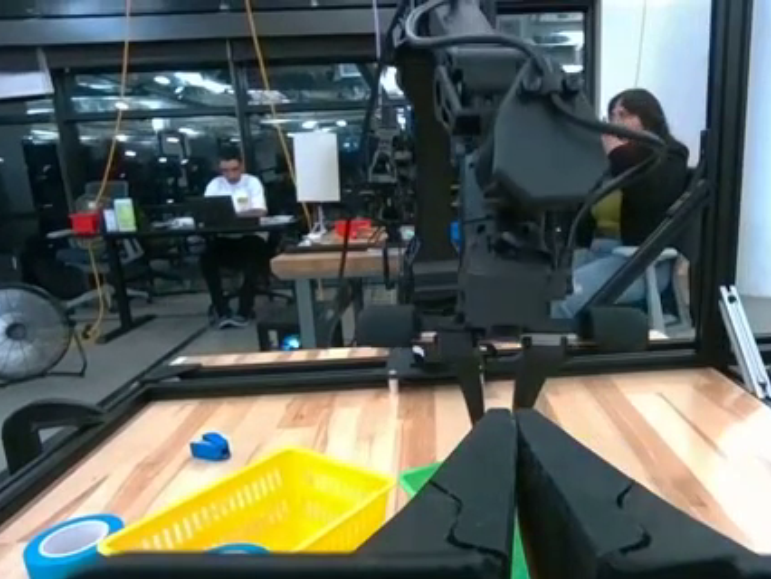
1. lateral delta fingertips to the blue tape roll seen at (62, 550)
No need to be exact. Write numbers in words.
Left twenty-eight centimetres.
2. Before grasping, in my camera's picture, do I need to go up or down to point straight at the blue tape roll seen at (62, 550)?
Down.
